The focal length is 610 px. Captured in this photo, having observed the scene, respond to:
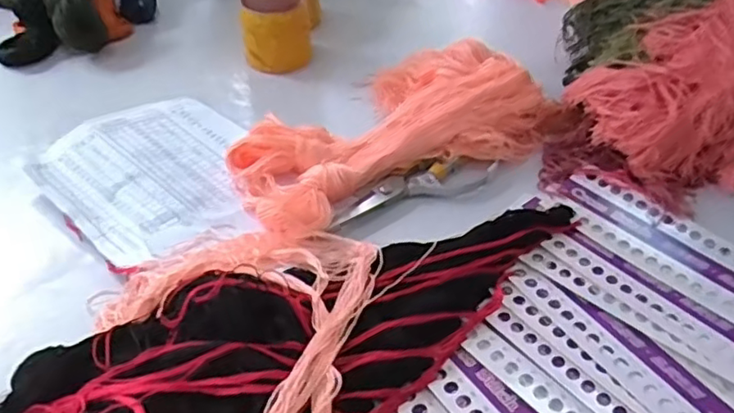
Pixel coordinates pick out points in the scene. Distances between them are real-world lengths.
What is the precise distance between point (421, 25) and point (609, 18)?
0.307m

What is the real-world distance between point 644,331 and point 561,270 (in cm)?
8.1

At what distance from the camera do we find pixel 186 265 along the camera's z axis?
0.493 metres

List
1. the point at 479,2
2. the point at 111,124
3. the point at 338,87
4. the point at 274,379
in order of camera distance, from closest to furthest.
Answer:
the point at 274,379 → the point at 111,124 → the point at 338,87 → the point at 479,2

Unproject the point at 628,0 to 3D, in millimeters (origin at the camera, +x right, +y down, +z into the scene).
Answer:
(285, -224, 668)

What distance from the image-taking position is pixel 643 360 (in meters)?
0.467

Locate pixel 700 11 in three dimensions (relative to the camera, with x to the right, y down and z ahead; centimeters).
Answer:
(32.7, -19.2, 60.2)

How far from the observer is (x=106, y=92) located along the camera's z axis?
29.67 inches

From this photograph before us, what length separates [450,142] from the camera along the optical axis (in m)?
0.616

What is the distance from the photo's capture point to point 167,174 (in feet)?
1.987

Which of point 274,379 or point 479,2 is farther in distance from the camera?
point 479,2

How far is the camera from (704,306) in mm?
509

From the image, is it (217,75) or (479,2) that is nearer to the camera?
(217,75)

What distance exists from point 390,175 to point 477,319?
180 mm

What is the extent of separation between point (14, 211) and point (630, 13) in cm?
66.4

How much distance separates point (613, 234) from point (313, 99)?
368 mm

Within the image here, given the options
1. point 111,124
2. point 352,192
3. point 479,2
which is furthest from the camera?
point 479,2

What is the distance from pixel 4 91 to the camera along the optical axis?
0.744m

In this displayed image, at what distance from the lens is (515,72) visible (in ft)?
2.171

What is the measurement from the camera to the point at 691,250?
554 millimetres

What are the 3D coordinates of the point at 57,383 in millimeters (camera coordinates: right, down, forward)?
(-214, 123, 424)

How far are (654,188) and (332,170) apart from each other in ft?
1.030

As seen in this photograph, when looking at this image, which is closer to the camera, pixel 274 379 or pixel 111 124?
pixel 274 379
